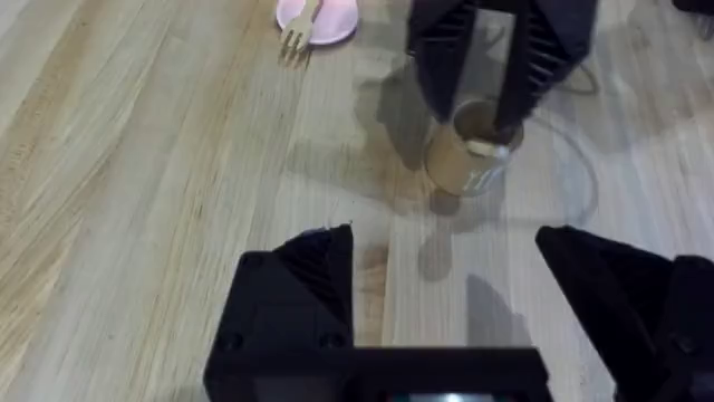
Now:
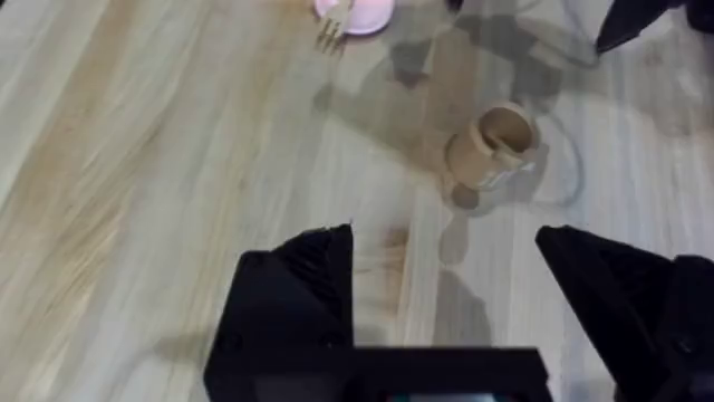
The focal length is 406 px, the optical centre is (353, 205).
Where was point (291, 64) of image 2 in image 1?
[251, 82]
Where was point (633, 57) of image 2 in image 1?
[618, 41]
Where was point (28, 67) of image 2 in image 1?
out of view
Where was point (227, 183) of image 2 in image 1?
[182, 213]
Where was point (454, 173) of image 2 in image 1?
[433, 178]
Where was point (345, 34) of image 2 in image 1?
[309, 44]
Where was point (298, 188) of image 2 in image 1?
[262, 211]
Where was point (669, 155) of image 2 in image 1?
[675, 141]
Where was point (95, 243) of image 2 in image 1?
[33, 292]
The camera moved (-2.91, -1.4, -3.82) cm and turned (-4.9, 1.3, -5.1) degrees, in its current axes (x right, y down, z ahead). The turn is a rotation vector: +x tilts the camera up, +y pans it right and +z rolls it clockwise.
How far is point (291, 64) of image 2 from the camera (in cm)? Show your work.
In image 1: (251, 82)
Lens distortion: small
With the camera's turn undone = (251, 82) rotated by (4.9, -1.3, 5.1) degrees = (251, 33)
Shift in x = 251 − 291 = -40 px
Pixels from centre = 251 − 353 = -102 px
Depth = (focal length × move right − pixels from centre × move ahead) ÷ shift = (406 × (-2.91) − (-102) × (-3.82)) ÷ (-40) = (-1181.46 − 389.64) ÷ (-40) = -1571.1 ÷ (-40) = 39.3 cm
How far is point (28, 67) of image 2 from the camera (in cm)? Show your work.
In image 1: out of view, so can't triangulate
Depth ≈ 36.0 cm
